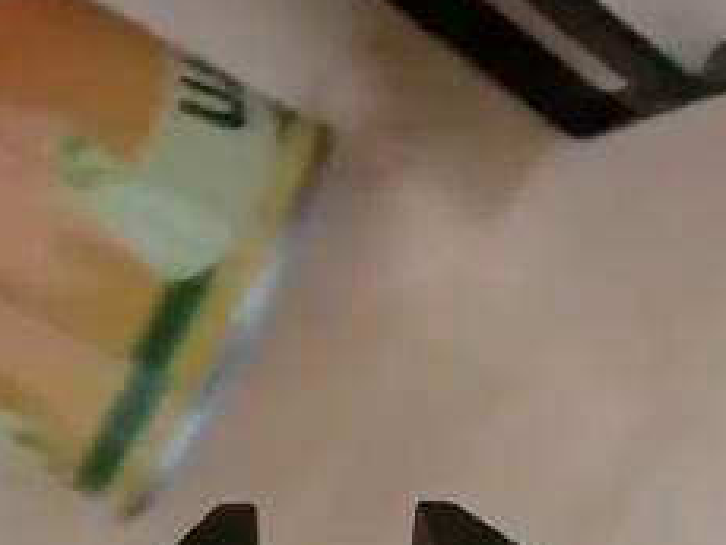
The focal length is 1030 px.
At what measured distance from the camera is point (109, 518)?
18.7cm

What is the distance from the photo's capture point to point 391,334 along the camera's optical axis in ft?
0.655

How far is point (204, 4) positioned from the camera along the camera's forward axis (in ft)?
0.622

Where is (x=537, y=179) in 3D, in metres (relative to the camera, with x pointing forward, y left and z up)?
(0.206, -0.032, 0.017)

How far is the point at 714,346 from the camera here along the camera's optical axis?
21.6cm

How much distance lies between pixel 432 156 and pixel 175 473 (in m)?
0.077

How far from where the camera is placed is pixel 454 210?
202mm

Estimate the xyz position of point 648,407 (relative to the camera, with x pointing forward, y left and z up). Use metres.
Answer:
(0.213, -0.056, -0.028)

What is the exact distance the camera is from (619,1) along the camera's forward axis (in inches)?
6.26

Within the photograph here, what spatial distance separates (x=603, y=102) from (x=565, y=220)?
0.078ft

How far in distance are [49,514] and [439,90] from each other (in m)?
0.109

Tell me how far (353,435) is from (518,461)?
0.112ft

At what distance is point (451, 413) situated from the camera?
0.203 metres

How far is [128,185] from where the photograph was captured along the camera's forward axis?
0.133m

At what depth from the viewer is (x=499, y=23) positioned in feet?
0.650

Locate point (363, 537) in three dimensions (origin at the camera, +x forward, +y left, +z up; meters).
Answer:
(0.199, 0.001, -0.052)
